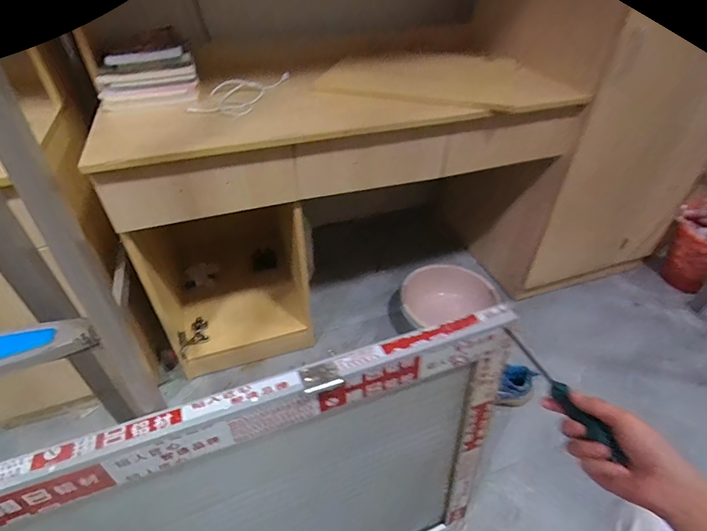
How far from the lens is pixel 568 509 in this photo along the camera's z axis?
0.917 meters

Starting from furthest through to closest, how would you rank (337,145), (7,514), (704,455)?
(704,455), (337,145), (7,514)

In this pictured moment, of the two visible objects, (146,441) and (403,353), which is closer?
(146,441)

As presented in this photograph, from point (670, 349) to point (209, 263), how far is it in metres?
1.502

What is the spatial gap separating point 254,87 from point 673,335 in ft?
4.779

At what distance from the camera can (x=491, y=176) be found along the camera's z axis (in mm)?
1273

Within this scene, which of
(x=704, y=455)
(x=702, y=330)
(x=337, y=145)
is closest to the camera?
(x=337, y=145)

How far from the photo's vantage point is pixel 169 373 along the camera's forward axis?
4.043 feet

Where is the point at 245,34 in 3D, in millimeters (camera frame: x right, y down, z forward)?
(-353, -755, 1322)

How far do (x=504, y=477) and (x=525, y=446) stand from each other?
94 mm

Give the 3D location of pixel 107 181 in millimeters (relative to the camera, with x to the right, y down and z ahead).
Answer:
(-477, -163, 784)

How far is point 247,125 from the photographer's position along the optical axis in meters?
0.936

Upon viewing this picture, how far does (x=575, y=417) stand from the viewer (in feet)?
1.439

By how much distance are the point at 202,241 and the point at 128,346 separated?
1.271ft

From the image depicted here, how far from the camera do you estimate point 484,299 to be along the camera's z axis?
4.401ft

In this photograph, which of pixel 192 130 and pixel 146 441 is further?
pixel 192 130

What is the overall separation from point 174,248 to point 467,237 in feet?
3.559

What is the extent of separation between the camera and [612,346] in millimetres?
1271

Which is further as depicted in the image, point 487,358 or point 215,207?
point 215,207

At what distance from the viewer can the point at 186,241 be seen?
4.302ft

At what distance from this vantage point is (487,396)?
64.4cm

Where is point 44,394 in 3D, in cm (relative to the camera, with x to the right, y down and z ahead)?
(-84.8, 35.4, 111.2)

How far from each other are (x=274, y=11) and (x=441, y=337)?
118.9cm
